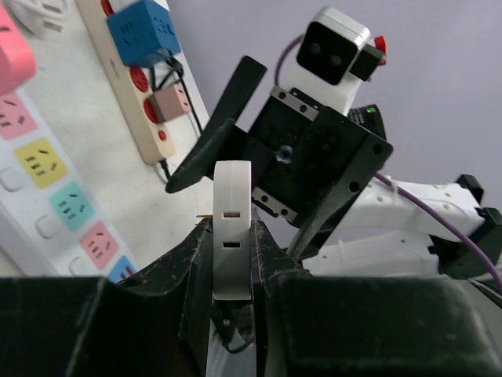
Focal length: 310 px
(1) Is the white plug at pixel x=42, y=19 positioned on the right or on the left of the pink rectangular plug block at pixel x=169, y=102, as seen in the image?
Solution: Left
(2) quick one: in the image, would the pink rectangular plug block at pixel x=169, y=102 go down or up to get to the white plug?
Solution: Up
